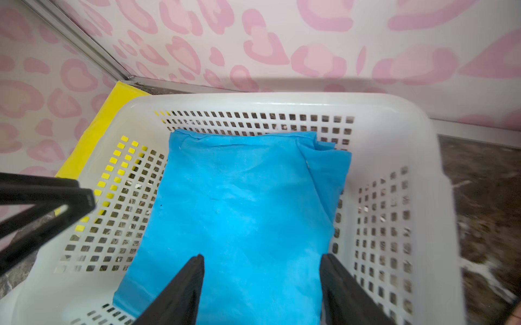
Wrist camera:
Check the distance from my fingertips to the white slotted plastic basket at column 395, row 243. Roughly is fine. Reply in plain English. The distance from the fingertips to the white slotted plastic basket at column 395, row 243 is 4 inches.
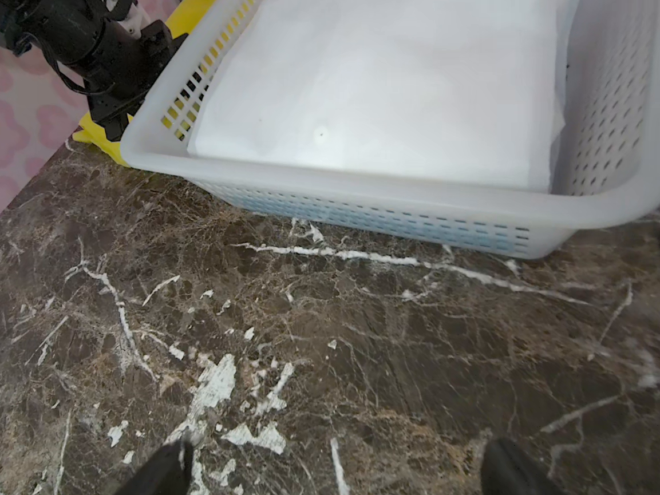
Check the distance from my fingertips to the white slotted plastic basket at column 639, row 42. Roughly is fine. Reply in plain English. The distance from the fingertips to the white slotted plastic basket at column 639, row 42 is 10 inches.
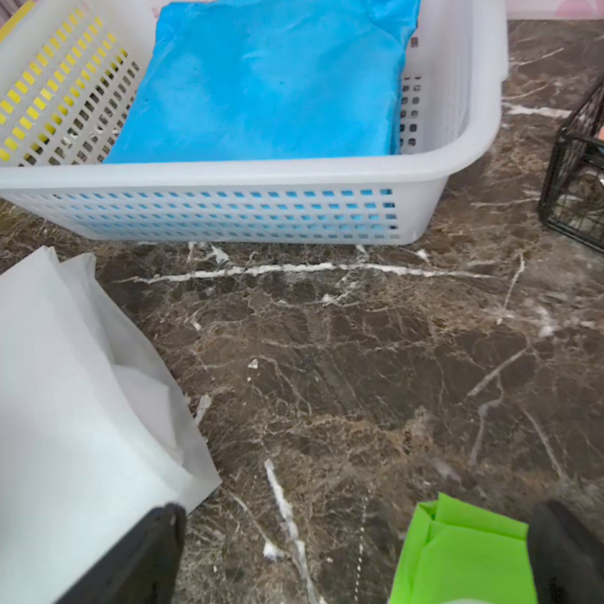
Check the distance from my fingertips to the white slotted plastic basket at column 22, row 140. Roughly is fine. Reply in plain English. The distance from the fingertips to the white slotted plastic basket at column 22, row 140 is 14 inches.
